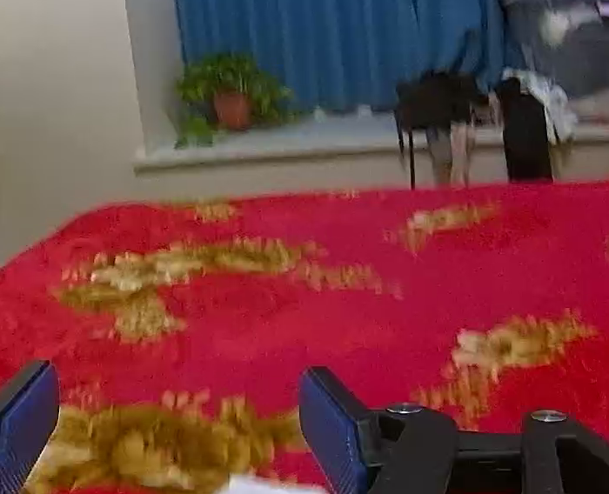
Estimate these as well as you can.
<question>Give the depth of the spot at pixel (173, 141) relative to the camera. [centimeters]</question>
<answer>240.0 cm</answer>
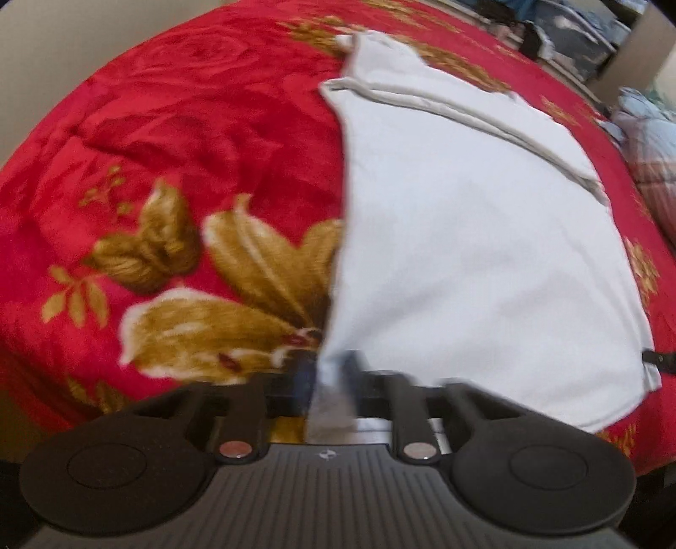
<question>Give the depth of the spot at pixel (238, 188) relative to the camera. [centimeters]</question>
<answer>20.7 cm</answer>
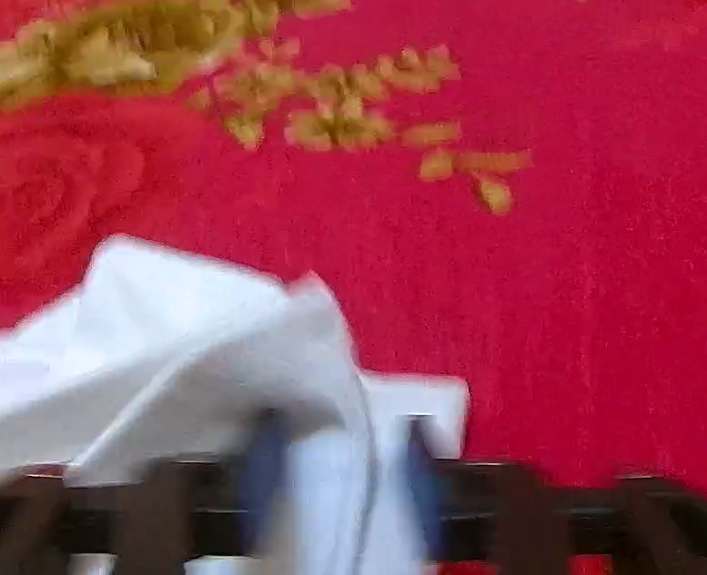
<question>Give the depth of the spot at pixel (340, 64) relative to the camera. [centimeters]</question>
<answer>38.1 cm</answer>
